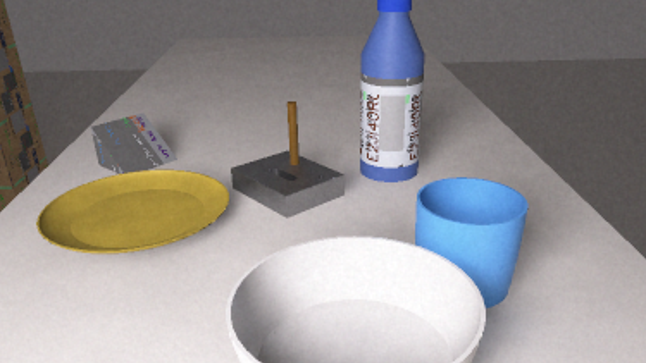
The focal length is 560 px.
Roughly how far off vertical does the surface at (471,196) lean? About 1°.
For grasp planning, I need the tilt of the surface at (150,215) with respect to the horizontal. About 0°.
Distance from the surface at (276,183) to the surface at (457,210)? About 0.17 m.
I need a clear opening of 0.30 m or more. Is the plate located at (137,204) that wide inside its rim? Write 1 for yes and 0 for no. 0
